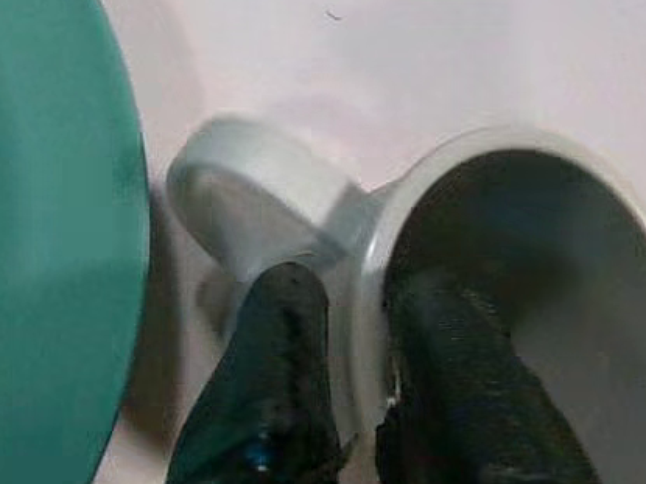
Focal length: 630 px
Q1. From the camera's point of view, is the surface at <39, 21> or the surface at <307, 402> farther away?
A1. the surface at <39, 21>

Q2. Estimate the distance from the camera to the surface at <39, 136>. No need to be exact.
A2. about 13 centimetres

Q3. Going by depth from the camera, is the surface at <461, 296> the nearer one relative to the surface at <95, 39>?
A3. yep

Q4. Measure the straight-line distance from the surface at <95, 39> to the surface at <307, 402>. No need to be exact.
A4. about 10 centimetres

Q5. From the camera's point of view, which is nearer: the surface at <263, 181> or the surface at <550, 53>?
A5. the surface at <263, 181>

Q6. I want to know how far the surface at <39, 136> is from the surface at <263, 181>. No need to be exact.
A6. about 5 centimetres

